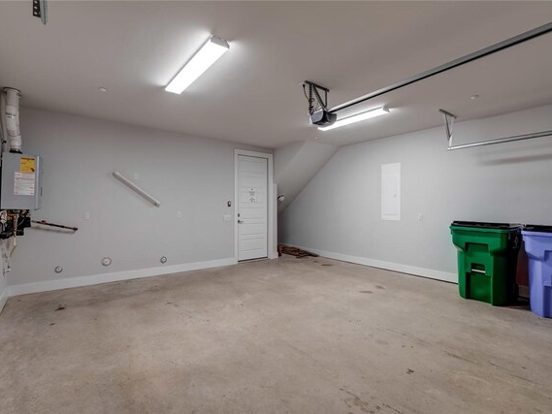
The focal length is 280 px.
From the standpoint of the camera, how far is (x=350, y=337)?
2665mm

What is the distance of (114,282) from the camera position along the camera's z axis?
14.4 feet

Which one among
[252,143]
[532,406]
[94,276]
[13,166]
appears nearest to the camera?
[532,406]

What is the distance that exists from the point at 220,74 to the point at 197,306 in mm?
2700

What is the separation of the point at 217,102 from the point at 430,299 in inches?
152

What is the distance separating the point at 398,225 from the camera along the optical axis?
5.33 meters

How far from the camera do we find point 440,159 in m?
4.77

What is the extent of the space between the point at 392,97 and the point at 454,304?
2.73 metres

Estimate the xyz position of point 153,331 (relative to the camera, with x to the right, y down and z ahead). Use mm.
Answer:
(-1225, 1241, 2740)

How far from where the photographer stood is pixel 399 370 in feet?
7.04

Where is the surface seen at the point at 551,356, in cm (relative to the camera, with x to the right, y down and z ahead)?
(231, 125, 239)

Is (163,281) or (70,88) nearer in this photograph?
(70,88)

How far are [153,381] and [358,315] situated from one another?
221cm

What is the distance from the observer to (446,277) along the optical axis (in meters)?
4.64

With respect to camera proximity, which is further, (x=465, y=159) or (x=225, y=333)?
(x=465, y=159)

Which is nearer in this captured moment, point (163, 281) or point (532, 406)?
point (532, 406)

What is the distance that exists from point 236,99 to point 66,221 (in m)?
3.13

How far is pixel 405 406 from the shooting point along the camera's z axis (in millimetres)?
1762

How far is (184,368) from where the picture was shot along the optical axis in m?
2.12

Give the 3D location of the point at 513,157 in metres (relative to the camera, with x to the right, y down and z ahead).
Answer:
(3.37, -0.70, 4.04)

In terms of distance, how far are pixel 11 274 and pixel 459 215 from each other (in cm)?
668

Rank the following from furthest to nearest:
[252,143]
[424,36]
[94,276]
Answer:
[252,143] > [94,276] > [424,36]

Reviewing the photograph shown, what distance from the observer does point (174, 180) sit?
511 centimetres
